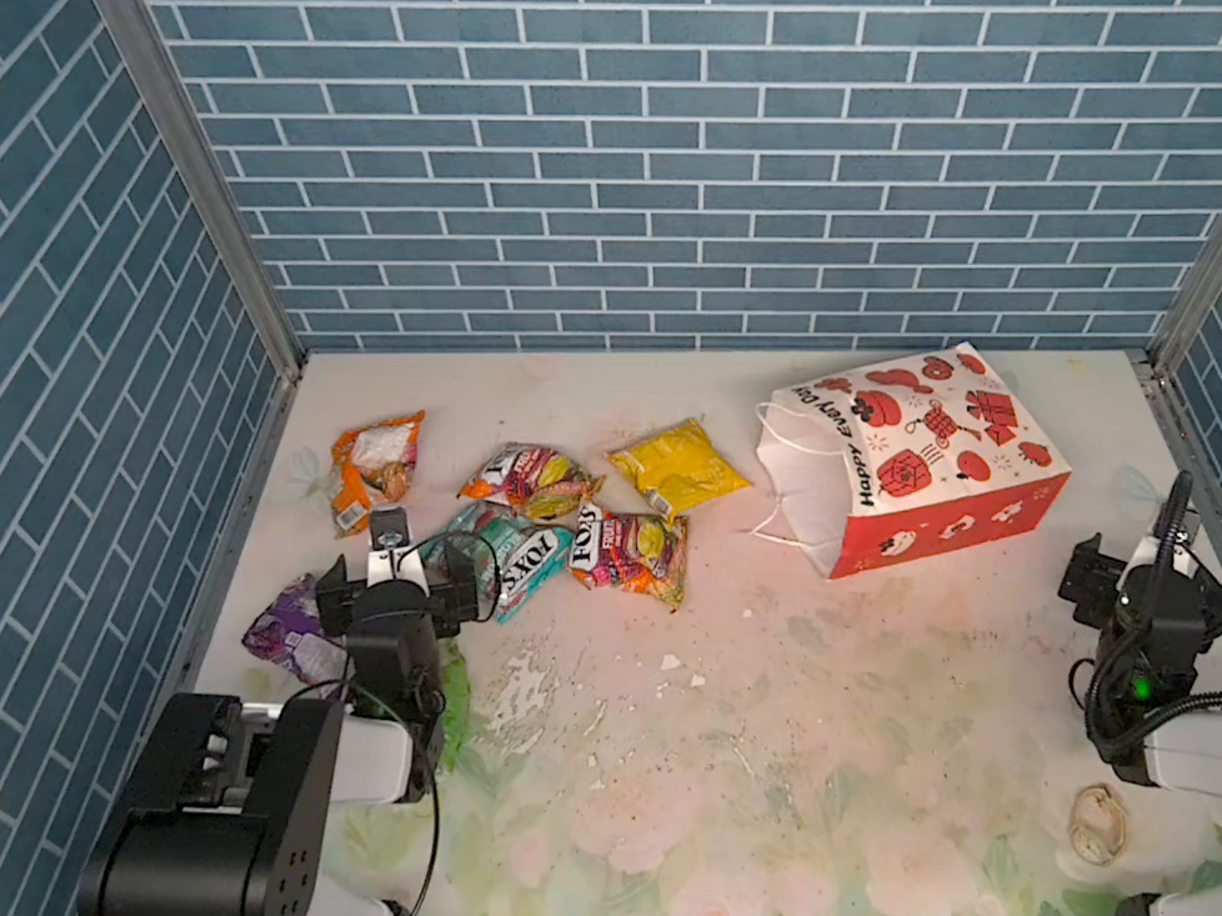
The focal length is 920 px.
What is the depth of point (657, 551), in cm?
98.5
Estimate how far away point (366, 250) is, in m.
1.159
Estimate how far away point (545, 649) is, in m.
0.970
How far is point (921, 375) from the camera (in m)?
1.064
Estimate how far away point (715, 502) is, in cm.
109.4
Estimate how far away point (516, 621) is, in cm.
98.2
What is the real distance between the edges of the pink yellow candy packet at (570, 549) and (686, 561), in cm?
12.7
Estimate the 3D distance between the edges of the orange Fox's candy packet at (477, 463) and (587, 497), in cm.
13.3
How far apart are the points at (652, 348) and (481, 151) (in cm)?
35.7
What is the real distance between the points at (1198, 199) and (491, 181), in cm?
84.2
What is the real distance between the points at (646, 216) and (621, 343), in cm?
21.9
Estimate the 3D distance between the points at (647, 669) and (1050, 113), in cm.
74.6
